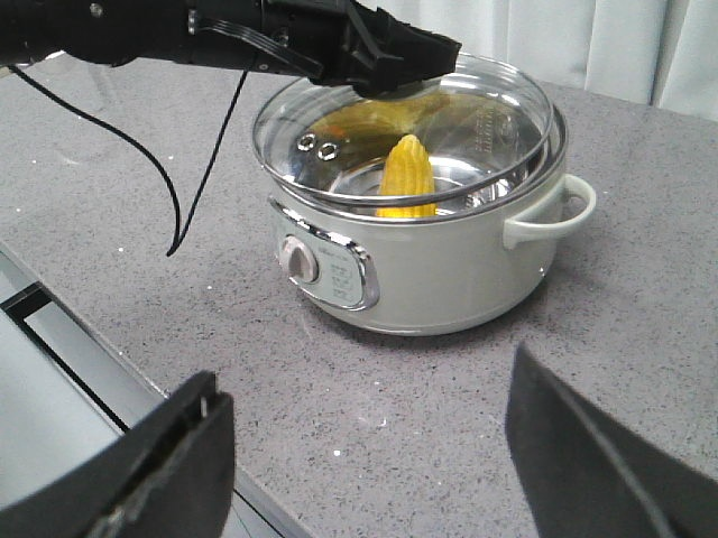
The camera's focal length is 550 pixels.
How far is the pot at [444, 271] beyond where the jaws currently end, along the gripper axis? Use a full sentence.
Only counting the approach direction, the pot is forward of the fingertip plane by 25.7cm.
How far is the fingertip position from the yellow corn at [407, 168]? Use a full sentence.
From the end effector fingertips to the yellow corn at [407, 168] it is 38.0cm.
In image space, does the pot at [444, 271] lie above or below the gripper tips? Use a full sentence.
In the photo, the pot at [444, 271] is above the gripper tips.
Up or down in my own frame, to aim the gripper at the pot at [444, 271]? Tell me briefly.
It's down.
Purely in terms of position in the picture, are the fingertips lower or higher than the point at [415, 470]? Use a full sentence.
In the picture, the fingertips appear higher than the point at [415, 470].
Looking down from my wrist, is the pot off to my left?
No.
